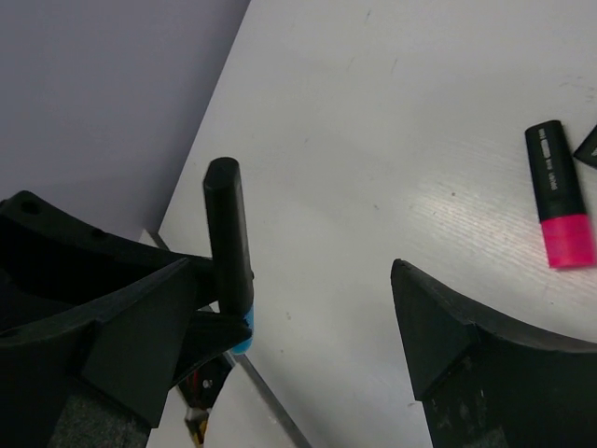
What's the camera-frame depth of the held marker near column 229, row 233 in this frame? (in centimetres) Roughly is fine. 14 centimetres
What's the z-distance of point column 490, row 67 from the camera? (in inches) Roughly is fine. 12 inches
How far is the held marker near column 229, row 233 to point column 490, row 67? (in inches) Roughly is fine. 11 inches
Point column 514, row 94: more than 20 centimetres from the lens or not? yes
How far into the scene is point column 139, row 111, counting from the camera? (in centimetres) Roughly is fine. 64 centimetres
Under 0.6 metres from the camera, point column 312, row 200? yes
